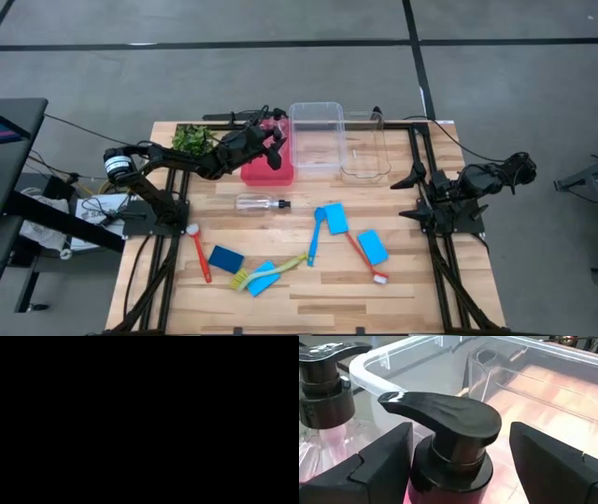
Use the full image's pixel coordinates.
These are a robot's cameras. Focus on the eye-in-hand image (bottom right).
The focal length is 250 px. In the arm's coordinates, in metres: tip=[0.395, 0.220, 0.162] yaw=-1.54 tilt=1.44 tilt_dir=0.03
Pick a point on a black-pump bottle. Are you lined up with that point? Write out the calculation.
Black-pump bottle: at (450, 444)
Spot straight below the gripper: (463, 435)
Offset right in the picture ≈ -0.007 m
Offset up in the picture ≈ -0.020 m
Picture right, in the arm's axes = (cos(yaw), sin(yaw)) = (cos(-1.54), sin(-1.54)) = (0.031, -1.000)
Picture up, in the arm's axes = (-sin(yaw), cos(yaw)) = (1.000, 0.031)
Move = offset right × picture right + offset up × picture up = -0.007 × (0.031, -1.000) + (-0.020) × (1.000, 0.031) = (-0.020, 0.006) m
Goal = tip + move = (0.395, 0.220) + (-0.020, 0.006) = (0.375, 0.226) m
Length of the move = √((-0.020)² + 0.006²) = 0.021 m
Lined up (within 0.02 m)? 0.021 ≥ 0.02, so no
